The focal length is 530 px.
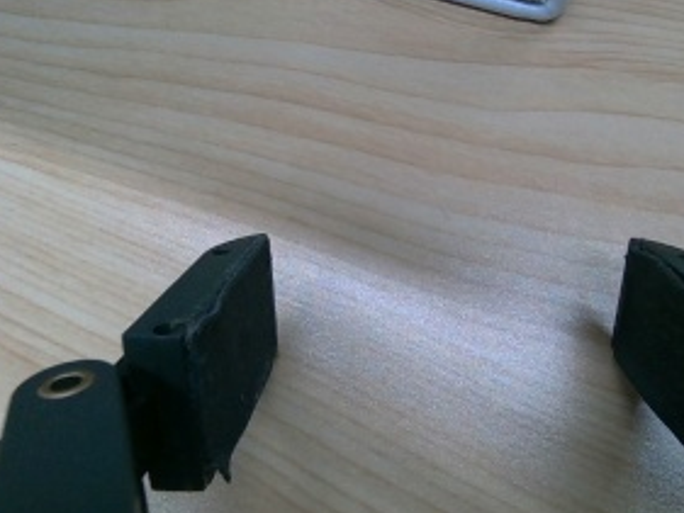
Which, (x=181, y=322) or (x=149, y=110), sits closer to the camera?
(x=181, y=322)

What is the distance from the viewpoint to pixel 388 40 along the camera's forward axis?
0.15 m

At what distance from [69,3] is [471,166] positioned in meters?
0.13

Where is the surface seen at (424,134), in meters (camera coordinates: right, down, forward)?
(0.021, -0.030, 0.131)

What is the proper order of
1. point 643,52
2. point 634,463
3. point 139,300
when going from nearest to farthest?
point 634,463, point 139,300, point 643,52

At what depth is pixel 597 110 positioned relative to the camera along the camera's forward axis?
130 mm

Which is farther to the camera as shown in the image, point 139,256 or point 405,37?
point 405,37

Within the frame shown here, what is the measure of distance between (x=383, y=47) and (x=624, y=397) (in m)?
0.11

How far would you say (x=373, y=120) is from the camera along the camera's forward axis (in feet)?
0.44

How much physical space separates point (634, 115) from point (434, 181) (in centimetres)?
5.7

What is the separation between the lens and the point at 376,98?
138 millimetres

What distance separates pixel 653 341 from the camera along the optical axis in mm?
77

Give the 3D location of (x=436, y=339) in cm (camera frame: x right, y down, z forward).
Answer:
(1.9, 1.7, 10.6)

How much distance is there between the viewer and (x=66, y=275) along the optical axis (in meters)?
0.12

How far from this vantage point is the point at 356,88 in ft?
0.46

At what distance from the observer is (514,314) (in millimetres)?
107

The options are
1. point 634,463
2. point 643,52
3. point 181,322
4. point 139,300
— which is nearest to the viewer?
point 181,322

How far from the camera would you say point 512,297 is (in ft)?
0.36

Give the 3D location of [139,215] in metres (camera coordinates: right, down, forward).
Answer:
(-0.046, -0.009, 0.127)

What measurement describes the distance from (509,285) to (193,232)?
0.07 m

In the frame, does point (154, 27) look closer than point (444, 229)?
No

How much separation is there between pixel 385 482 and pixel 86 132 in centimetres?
11.1

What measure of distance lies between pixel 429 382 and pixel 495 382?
13 mm
